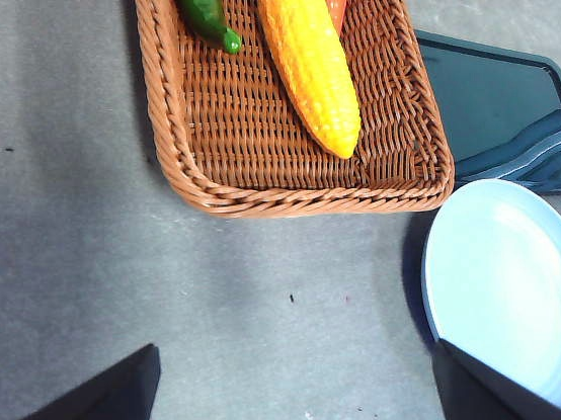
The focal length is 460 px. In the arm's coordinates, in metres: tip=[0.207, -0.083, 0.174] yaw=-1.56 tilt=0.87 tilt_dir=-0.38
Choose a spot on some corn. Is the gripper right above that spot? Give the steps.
Corn: pixel (311, 66)
Where the gripper would land: (181, 406)
Offset right in the picture ≈ 0.052 m
Offset up in the picture ≈ 0.210 m
Picture right, in the arm's axes = (cos(yaw), sin(yaw)) = (cos(-1.56), sin(-1.56)) = (0.011, -1.000)
Picture up, in the arm's axes = (-sin(yaw), cos(yaw)) = (1.000, 0.011)
Move = offset right × picture right + offset up × picture up = 0.052 × (0.011, -1.000) + 0.210 × (1.000, 0.011) = (0.211, -0.050) m
Goal = tip + move = (0.207, -0.083) + (0.211, -0.050) = (0.418, -0.133) m
Length of the move = √(0.211² + (-0.050)²) = 0.217 m
Lined up (within 0.02 m)? 0.217 ≥ 0.02, so no
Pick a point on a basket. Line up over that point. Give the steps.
Basket: pixel (271, 152)
Where the gripper would land: (181, 406)
Offset right in the picture ≈ 0.041 m
Offset up in the picture ≈ 0.168 m
Picture right, in the arm's axes = (cos(yaw), sin(yaw)) = (cos(-1.56), sin(-1.56)) = (0.011, -1.000)
Picture up, in the arm's axes = (-sin(yaw), cos(yaw)) = (1.000, 0.011)
Move = offset right × picture right + offset up × picture up = 0.041 × (0.011, -1.000) + 0.168 × (1.000, 0.011) = (0.168, -0.039) m
Goal = tip + move = (0.207, -0.083) + (0.168, -0.039) = (0.375, -0.122) m
Length of the move = √(0.168² + (-0.039)²) = 0.172 m
Lined up before moving (within 0.02 m)? 0.172 ≥ 0.02, so no
